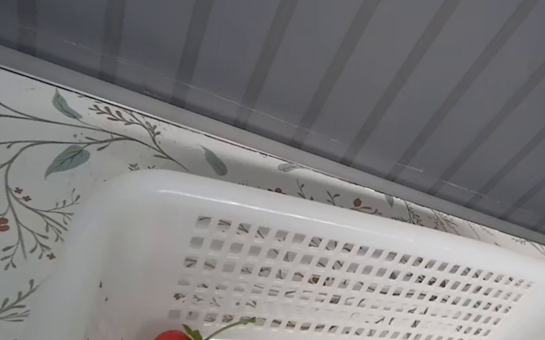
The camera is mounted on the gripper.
The depth of the white basket located at (148, 197) is 0.230 m.
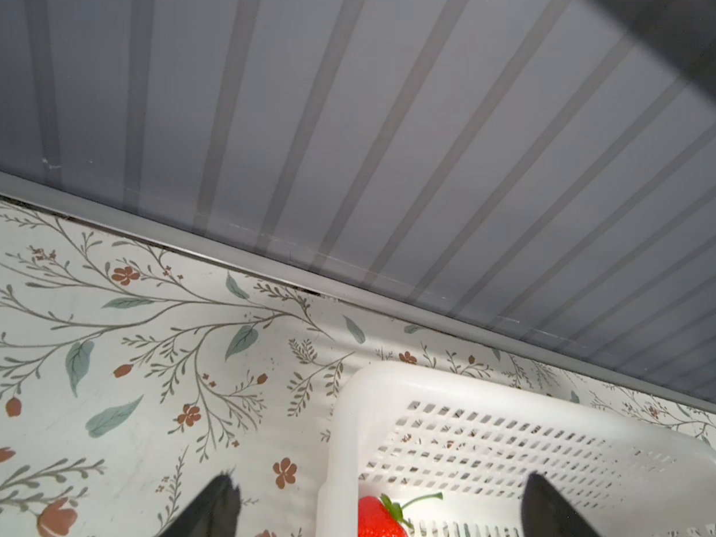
The depth of the white basket located at (342, 407) is 0.184 m.
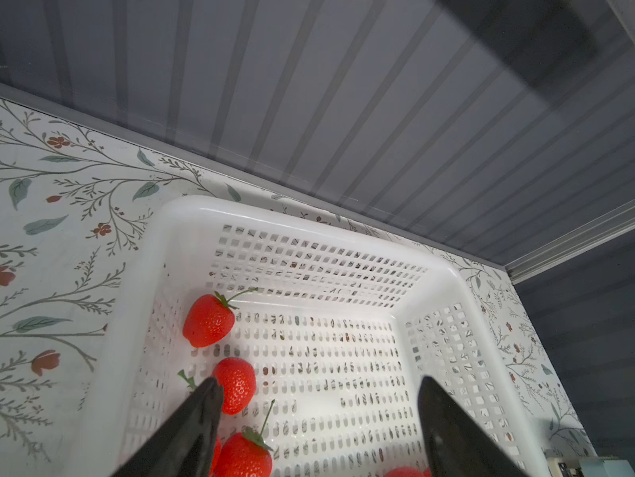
The depth of pixel (405, 329) is 0.370 m.
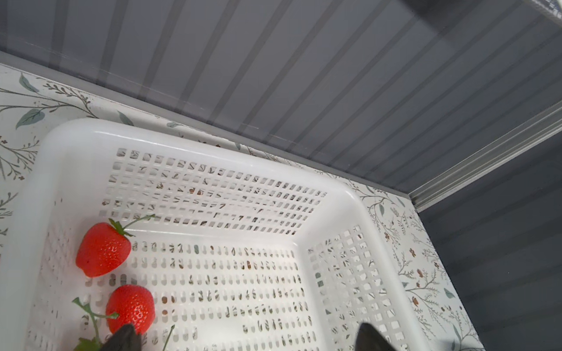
The depth of the white basket located at (79, 136) is 0.199 m.
